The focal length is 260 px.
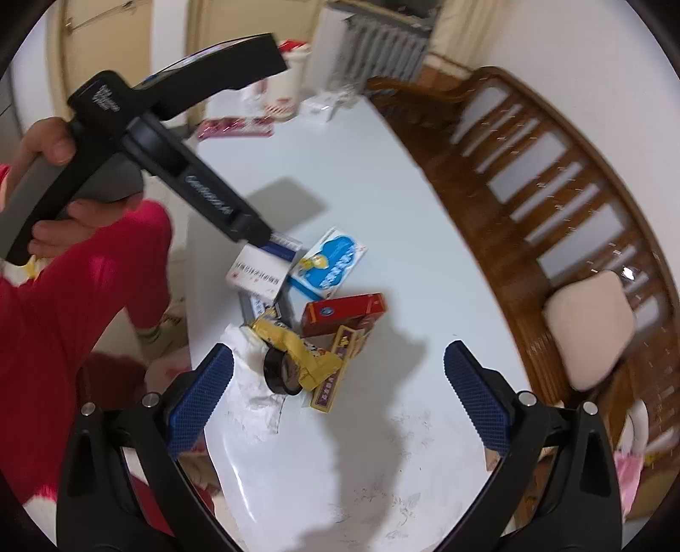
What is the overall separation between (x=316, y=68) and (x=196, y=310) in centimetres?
143.6

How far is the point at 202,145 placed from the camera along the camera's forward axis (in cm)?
43.6

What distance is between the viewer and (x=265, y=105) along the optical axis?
487 mm

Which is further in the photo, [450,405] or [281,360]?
[450,405]

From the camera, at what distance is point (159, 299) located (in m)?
0.479

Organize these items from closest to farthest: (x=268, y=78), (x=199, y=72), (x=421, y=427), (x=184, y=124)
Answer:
(x=199, y=72) → (x=421, y=427) → (x=268, y=78) → (x=184, y=124)

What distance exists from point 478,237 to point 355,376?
0.843 m

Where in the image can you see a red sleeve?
(81,297)

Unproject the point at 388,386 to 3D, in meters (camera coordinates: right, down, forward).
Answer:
(0.059, 0.141, 0.298)

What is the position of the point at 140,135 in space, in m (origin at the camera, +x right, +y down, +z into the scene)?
(-0.088, -0.060, 0.077)

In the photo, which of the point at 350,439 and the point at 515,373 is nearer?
the point at 350,439

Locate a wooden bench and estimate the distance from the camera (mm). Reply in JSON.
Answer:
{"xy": [553, 191], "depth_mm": 874}

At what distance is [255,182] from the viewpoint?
41.5 centimetres

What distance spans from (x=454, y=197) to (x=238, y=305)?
100.2cm

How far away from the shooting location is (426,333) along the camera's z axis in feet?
1.151

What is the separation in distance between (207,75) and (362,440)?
1.141ft

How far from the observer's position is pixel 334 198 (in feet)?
1.446

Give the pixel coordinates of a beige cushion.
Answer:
[589, 329]

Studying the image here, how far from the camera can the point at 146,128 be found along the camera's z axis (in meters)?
0.078

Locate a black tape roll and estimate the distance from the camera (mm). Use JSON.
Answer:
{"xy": [283, 374], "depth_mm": 234}

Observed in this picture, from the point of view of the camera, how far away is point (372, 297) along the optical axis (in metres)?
0.294
